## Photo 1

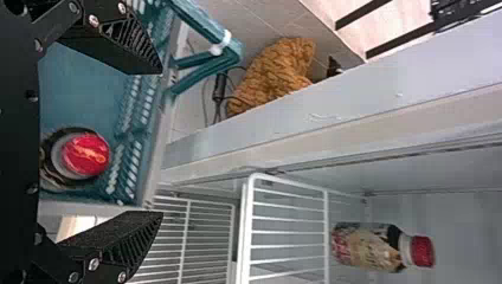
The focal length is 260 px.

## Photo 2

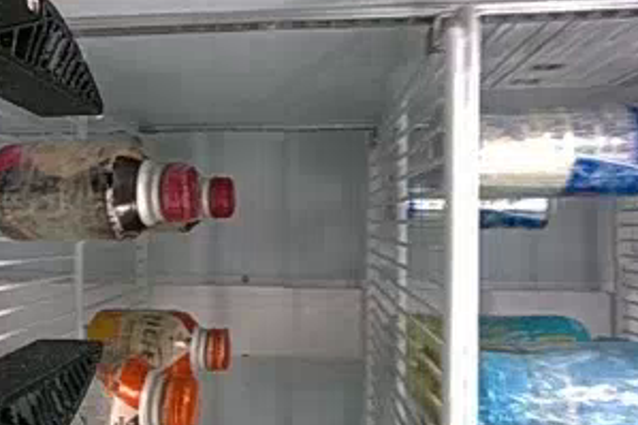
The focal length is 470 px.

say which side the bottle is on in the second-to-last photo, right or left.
Right
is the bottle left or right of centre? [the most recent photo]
Left
